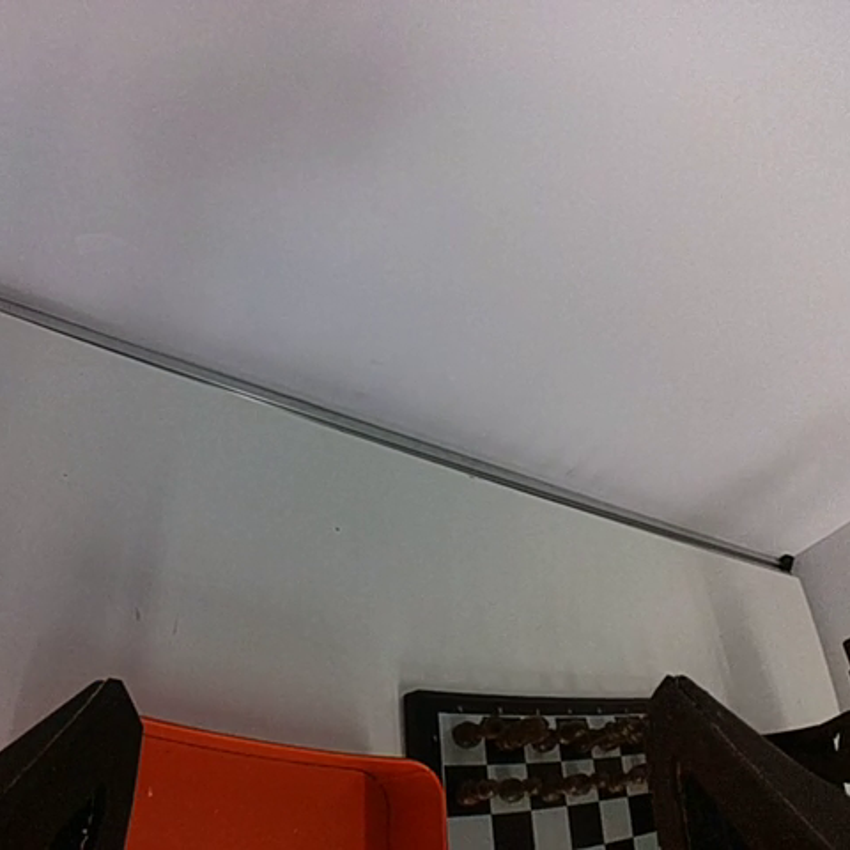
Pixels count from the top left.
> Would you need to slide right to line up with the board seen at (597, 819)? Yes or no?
yes
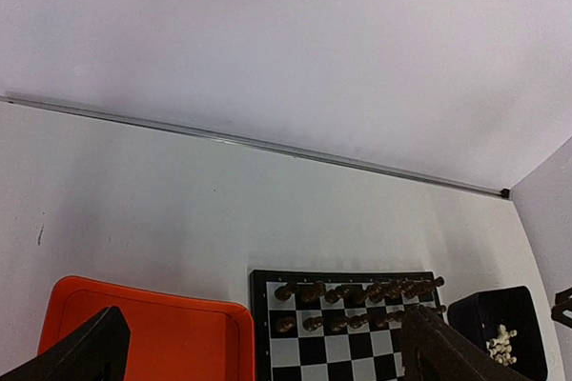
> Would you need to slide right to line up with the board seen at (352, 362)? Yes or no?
yes
